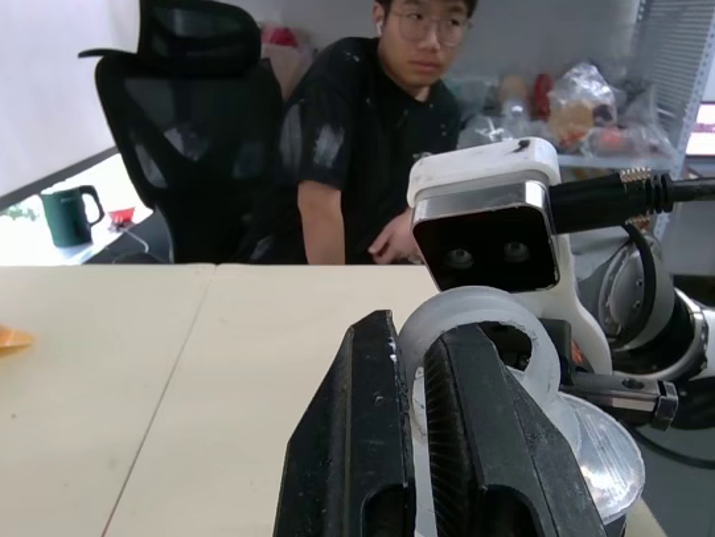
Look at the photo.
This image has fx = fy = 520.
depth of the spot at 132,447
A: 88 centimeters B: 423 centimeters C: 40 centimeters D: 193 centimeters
C
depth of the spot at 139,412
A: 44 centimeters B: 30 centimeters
A
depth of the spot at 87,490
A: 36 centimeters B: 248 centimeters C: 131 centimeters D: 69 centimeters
A
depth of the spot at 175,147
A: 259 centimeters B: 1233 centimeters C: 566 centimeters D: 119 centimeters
D
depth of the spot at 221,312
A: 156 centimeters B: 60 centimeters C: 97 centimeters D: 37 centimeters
B
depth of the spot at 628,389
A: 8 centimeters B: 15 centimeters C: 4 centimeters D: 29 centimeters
B
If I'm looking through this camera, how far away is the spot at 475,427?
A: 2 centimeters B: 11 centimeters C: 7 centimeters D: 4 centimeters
C
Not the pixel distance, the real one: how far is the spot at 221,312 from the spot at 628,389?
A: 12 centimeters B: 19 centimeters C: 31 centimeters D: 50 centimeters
D
